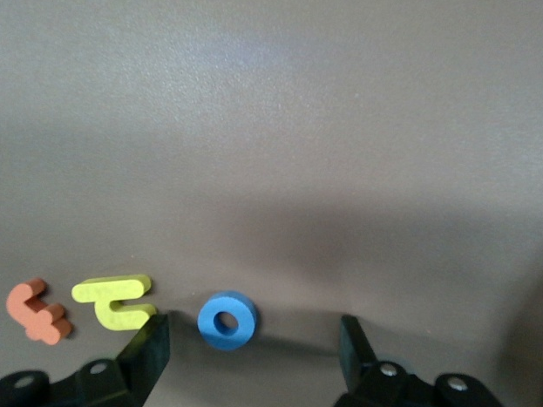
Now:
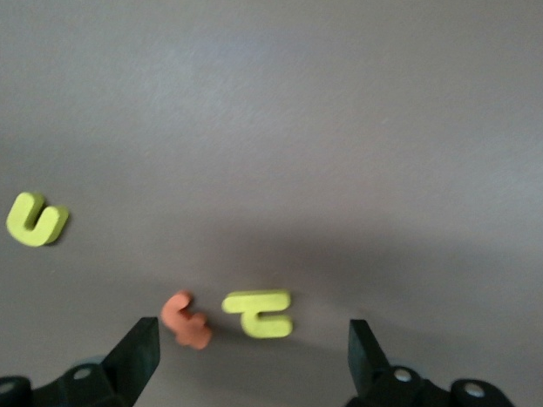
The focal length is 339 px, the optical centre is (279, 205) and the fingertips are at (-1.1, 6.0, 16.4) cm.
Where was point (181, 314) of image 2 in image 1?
[29, 305]
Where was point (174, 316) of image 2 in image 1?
[20, 308]
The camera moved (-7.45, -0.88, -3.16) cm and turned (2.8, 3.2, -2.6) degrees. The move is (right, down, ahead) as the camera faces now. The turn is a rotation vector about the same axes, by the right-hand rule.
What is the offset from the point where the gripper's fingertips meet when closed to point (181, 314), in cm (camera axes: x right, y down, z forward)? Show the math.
Same point in image 1: (29, 305)
Lens distortion: small
With the camera's turn undone = (29, 305) rotated by (-2.8, -3.2, 2.6) degrees = (-11, 316)
Shift in x = -11 - 181 = -192 px
Pixels from centre = -11 - 279 = -290 px
Depth = (focal length * move right - pixels from centre * move ahead) / shift = (339 * (-7.45) - (-290) * (-3.16)) / (-192) = (-2525.55 - 916.4) / (-192) = -3441.95 / (-192) = 17.9 cm
Right of the camera = (x - centre x) * depth / focal length = (181 - 279) * 17.9 / 339 = -5.2 cm
Down from the camera = (y - centre y) * depth / focal length = (314 - 205) * 17.9 / 339 = 5.8 cm
Offset = (right, down, depth) - fingertips = (-5.2, 5.8, 17.9) - (-1.1, 6.0, 16.4) = (-4.1, -0.2, 1.5) cm
Between the fingers? no
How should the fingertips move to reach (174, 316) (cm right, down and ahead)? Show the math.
Same point in image 1: (20, 308)
Lens distortion: small
With the camera's turn undone = (20, 308) rotated by (-2.8, -3.2, 2.6) degrees = (-21, 319)
Shift in x = -21 - 174 = -195 px
Pixels from centre = -21 - 279 = -300 px
Depth = (focal length * move right - pixels from centre * move ahead) / shift = (339 * (-7.45) - (-300) * (-3.16)) / (-195) = (-2525.55 - 948) / (-195) = -3473.55 / (-195) = 17.8 cm
Right of the camera = (x - centre x) * depth / focal length = (174 - 279) * 17.8 / 339 = -5.5 cm
Down from the camera = (y - centre y) * depth / focal length = (316 - 205) * 17.8 / 339 = 5.8 cm
Offset = (right, down, depth) - fingertips = (-5.5, 5.8, 17.8) - (-1.1, 6.0, 16.4) = (-4.4, -0.2, 1.4) cm
Between the fingers? maybe
